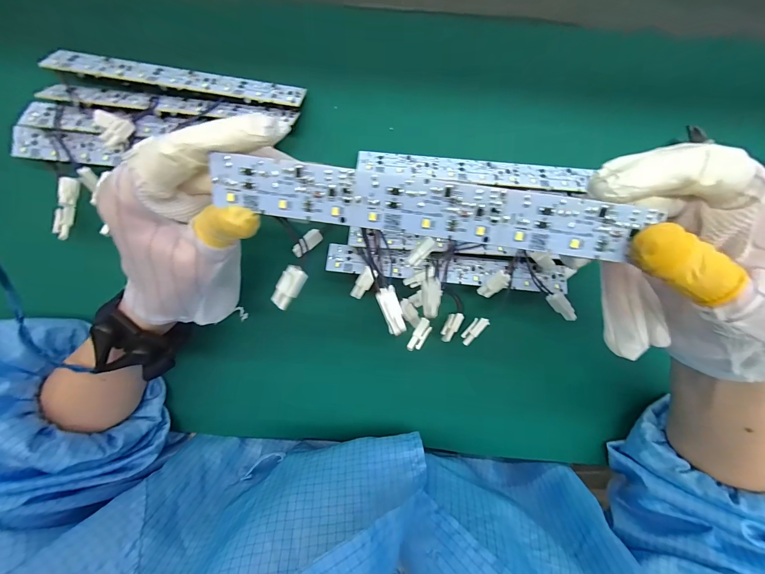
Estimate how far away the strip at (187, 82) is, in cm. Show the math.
Edge pixels: (44, 58), (305, 99)
Physical size ≈ 20.0 cm
Size in the image = √((305 − 44)² + (99 − 58)²) = 264 px
Focal length ≈ 330 px
Depth = focal length × physical size ÷ size in the image = 330 × 20.0 ÷ 264 = 25.0 cm
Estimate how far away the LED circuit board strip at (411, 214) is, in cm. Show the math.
Edge pixels: (211, 177), (631, 235)
Physical size ≈ 18.2 cm
Size in the image = √((631 − 211)² + (235 − 177)²) = 424 px
Depth = focal length × physical size ÷ size in the image = 330 × 18.2 ÷ 424 = 14.2 cm
